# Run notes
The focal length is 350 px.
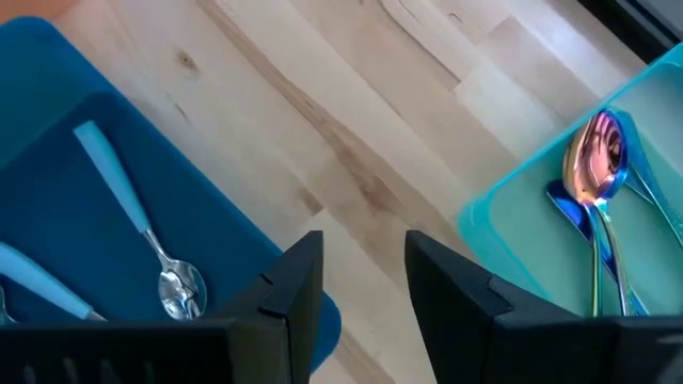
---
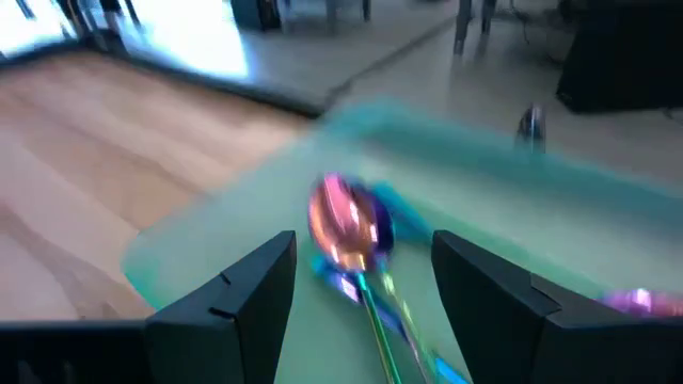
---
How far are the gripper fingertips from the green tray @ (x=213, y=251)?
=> It measures 15.3 cm.
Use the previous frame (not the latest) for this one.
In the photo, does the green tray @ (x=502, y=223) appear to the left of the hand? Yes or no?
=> no
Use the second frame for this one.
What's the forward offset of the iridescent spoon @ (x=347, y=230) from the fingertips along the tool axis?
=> 9.0 cm in the pointing direction.
